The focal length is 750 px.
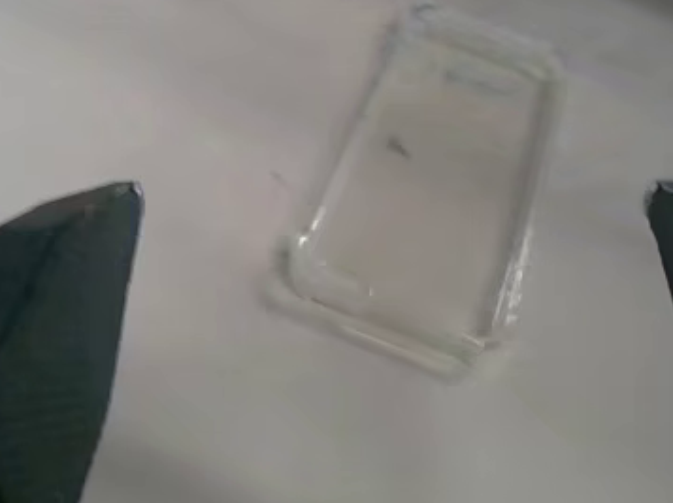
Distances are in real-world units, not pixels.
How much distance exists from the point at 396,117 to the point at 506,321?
7.1cm

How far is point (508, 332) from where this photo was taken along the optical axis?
18.9 cm

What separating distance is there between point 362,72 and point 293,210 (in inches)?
2.37

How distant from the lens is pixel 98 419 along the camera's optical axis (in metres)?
0.08

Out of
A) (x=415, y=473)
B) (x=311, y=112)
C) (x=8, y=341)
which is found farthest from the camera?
(x=311, y=112)

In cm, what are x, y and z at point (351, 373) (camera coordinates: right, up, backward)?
(0.4, -2.8, -17.7)

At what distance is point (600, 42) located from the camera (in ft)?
0.87

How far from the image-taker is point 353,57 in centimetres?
23.6

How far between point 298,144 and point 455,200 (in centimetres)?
4.7

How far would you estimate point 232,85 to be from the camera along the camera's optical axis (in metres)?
0.22

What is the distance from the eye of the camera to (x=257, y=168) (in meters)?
0.20

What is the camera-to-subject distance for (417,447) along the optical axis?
16.9 cm

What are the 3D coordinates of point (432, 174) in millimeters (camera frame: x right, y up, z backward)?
(28, 23, -214)

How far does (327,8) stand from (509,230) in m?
0.10

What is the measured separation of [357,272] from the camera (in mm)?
192

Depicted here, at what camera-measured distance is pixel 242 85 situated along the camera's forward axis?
0.725ft

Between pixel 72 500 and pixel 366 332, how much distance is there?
11.2cm

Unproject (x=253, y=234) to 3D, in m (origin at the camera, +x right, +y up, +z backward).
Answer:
(-0.021, 0.005, -0.193)

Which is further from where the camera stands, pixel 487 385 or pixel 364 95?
pixel 364 95

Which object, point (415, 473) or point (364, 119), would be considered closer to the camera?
point (415, 473)

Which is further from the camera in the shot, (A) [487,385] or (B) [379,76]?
(B) [379,76]

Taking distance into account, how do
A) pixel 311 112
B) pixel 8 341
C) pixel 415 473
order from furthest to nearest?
1. pixel 311 112
2. pixel 415 473
3. pixel 8 341

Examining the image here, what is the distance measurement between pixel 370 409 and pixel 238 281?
0.04 metres
